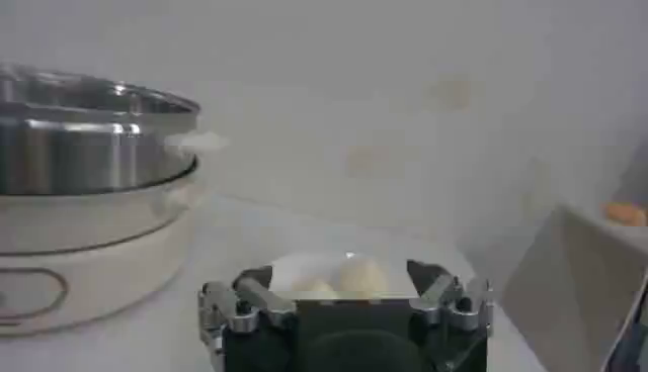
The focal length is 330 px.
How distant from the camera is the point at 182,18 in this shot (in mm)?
659

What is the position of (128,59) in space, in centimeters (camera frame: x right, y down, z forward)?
(-41.7, -27.7, 68.6)

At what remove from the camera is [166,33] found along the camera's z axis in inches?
26.27

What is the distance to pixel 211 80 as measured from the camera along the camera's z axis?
2.226 feet

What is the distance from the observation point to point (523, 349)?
42.3 centimetres

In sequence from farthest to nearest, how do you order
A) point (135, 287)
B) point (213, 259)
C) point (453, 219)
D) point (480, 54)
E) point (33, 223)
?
point (453, 219)
point (480, 54)
point (213, 259)
point (135, 287)
point (33, 223)

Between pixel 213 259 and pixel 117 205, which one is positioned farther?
pixel 213 259

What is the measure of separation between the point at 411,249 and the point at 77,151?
58.5 centimetres

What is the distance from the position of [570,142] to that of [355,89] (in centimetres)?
47.2

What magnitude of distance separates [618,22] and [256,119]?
2.384 feet

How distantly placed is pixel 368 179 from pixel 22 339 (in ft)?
1.910

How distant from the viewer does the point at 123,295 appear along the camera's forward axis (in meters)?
0.344

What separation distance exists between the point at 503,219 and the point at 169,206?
692mm

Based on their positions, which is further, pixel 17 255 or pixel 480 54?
pixel 480 54

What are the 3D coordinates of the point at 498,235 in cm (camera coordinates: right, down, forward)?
(39.6, 10.2, 75.5)

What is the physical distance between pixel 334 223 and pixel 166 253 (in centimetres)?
41.9

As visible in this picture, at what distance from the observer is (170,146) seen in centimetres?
34.8

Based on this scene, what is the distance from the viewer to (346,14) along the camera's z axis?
0.625 m

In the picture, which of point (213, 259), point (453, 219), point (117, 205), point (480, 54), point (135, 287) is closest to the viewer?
point (117, 205)

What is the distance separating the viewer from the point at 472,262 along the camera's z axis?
77.3 centimetres

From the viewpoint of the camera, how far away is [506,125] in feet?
2.243

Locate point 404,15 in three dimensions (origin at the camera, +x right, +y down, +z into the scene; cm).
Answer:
(14.9, -33.3, 62.4)

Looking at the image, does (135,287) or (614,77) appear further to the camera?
(614,77)
